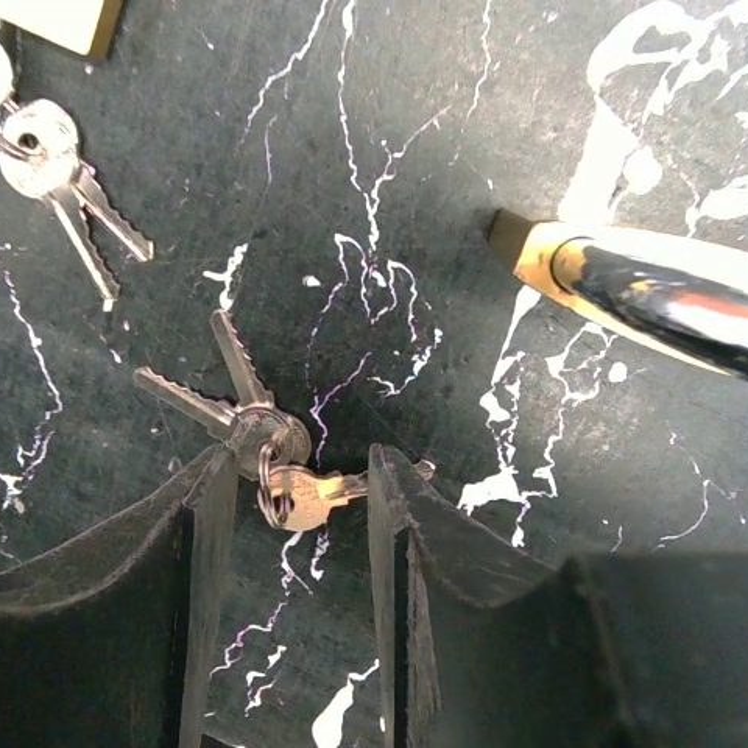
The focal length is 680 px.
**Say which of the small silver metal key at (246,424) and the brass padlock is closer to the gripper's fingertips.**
small silver metal key

